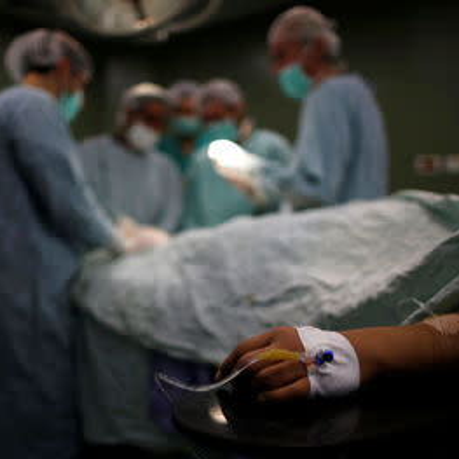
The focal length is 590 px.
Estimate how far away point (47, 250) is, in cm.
178.1
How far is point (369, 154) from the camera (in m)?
1.990
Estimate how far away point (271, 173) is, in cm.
185.3
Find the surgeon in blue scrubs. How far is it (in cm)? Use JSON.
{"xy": [20, 274], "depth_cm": 175.1}
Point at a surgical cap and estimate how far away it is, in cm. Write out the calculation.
Pixel: (46, 53)
Opposite edges: (4, 56), (88, 53)
Size in the image = √((88 - 4)² + (56 - 53)²) = 84 px
True size ≈ 27.0 cm
Depth = focal length × true size / size in the image = 590 × 27.0 / 84 = 189.6 cm
